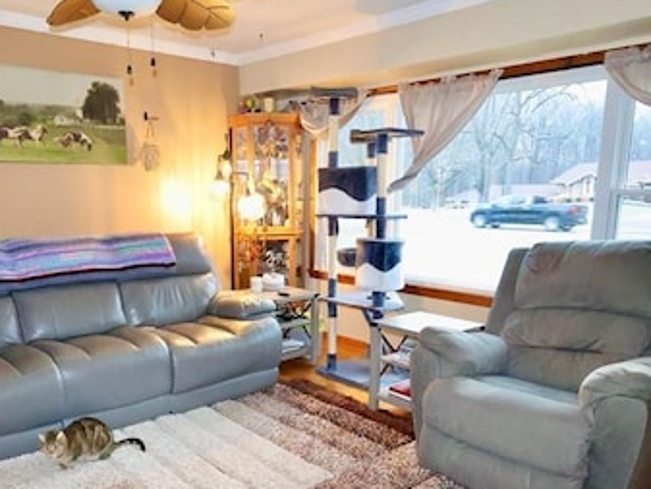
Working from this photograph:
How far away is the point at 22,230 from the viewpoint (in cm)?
377

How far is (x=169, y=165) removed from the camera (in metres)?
4.50

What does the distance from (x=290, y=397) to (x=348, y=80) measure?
2.31 metres

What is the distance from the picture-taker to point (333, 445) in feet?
9.07

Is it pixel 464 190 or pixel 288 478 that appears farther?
pixel 464 190

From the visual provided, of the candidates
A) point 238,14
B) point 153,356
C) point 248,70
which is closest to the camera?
point 153,356

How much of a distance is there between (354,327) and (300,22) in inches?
92.9

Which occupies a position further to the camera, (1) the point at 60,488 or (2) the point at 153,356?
(2) the point at 153,356

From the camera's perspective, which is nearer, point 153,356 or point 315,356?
point 153,356

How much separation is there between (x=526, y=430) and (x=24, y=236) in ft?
10.9

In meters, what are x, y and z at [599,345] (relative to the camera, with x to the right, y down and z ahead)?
(1.22, 0.46, 2.58)

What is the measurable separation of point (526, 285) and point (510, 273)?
0.14 m

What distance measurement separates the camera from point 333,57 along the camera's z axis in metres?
4.19

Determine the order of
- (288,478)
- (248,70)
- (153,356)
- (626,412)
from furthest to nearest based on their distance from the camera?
(248,70), (153,356), (288,478), (626,412)

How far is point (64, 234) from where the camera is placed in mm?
3947

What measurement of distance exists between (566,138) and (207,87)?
277 cm

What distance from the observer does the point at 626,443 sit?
6.72ft

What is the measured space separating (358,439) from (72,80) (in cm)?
310

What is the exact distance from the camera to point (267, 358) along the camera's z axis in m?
3.47

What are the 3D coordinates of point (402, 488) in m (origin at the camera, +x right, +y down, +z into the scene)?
(0.33, 1.06, 2.37)

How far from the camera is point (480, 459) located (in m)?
2.30

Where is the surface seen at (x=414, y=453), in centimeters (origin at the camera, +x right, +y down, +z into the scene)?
(43, 102, 269)

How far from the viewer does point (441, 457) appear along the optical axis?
2.43 metres
